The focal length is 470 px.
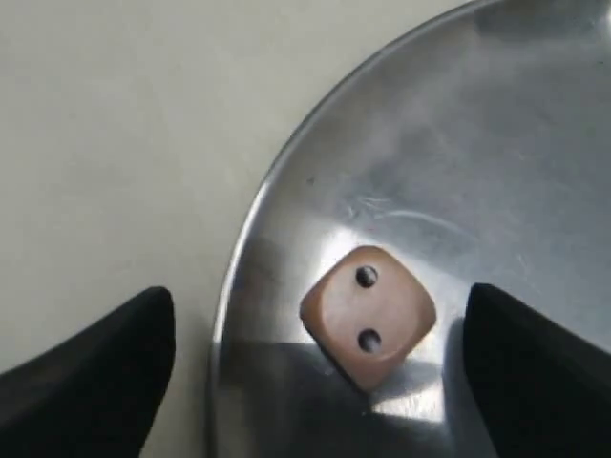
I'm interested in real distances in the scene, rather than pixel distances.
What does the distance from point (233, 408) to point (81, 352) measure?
68 mm

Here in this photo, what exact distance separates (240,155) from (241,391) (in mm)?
82

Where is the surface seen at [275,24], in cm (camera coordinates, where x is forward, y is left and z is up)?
(19.4, 1.2, 7.6)

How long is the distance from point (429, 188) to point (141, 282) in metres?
0.103

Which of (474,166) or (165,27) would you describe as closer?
(474,166)

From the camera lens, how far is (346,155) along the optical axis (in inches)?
6.60

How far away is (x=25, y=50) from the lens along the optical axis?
0.656 feet

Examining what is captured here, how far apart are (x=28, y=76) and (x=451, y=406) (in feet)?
0.657

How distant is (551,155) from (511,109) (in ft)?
0.070

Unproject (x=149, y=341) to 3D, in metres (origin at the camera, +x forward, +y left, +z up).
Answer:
(0.103, 0.034, -0.029)

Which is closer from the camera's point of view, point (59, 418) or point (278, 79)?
point (59, 418)

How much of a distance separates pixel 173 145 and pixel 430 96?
0.097m

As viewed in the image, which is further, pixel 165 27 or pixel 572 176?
pixel 165 27

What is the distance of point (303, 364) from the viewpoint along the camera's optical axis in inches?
5.74

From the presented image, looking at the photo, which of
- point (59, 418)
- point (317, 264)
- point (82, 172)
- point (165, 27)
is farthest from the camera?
point (165, 27)

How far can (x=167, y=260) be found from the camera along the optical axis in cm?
16.3

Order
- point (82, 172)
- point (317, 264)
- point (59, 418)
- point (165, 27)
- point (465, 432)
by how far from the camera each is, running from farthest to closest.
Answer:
1. point (165, 27)
2. point (82, 172)
3. point (317, 264)
4. point (465, 432)
5. point (59, 418)

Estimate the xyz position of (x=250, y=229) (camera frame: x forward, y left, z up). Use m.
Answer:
(0.158, 0.018, -0.007)

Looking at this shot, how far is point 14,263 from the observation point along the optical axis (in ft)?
0.544

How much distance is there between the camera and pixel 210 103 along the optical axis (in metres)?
0.184

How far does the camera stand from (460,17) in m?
0.176

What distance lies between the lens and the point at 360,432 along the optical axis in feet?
0.453

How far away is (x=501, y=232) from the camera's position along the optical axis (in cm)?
15.5
